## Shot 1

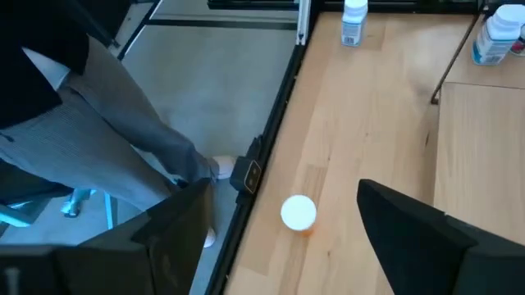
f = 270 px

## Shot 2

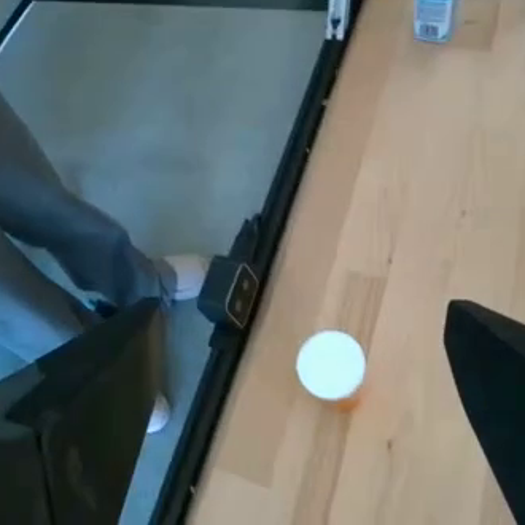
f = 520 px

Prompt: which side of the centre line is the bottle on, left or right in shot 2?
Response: Right

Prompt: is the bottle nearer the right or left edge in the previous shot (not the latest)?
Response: Right

